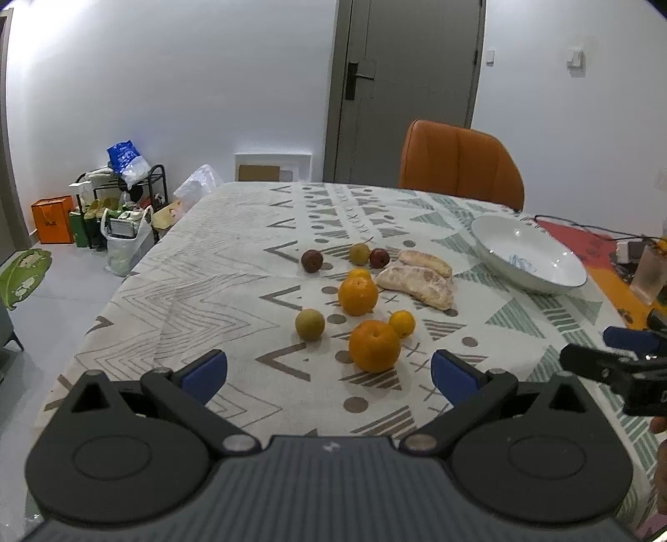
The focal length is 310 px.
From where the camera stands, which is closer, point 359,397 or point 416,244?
point 359,397

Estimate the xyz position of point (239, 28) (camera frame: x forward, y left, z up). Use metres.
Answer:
(1.265, 0.518, 1.403)

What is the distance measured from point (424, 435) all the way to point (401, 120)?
1893 millimetres

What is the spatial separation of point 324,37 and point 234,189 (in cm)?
139.7

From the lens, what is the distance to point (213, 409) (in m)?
0.196

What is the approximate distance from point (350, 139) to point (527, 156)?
3.266ft

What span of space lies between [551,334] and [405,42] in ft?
5.864

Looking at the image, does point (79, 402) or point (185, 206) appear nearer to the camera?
point (79, 402)

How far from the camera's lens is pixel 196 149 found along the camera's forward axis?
64.49 inches

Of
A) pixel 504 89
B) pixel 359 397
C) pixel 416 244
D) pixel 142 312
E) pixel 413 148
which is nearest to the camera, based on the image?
pixel 359 397

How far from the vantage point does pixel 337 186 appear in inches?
24.77

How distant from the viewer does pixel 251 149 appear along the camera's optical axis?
5.518 ft

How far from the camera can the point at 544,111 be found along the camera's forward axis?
998mm

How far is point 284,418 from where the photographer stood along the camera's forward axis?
7.93 inches

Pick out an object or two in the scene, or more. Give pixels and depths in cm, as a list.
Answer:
- white bowl (530, 254): 44.9 cm
- table (200, 292): 30.8 cm

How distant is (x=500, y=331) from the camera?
0.968ft

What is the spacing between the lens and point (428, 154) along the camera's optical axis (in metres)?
0.836

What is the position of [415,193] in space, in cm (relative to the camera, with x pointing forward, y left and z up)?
(64.3, -18.4, 18.6)
